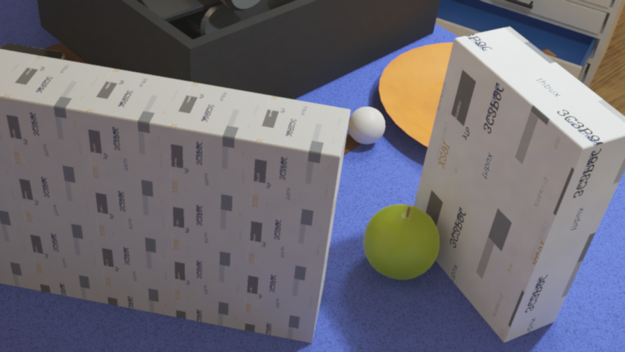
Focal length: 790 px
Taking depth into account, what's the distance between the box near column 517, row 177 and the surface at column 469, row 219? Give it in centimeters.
8.0 cm
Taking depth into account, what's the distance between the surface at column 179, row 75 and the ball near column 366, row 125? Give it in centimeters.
19.9 cm
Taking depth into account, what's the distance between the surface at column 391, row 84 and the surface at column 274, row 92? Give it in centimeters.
14.2 cm
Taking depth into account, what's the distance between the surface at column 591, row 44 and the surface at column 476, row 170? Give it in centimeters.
180.7 cm
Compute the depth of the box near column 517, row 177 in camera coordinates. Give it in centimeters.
59.3 cm
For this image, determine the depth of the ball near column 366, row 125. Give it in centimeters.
82.0 cm
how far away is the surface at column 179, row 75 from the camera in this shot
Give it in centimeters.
77.1 cm
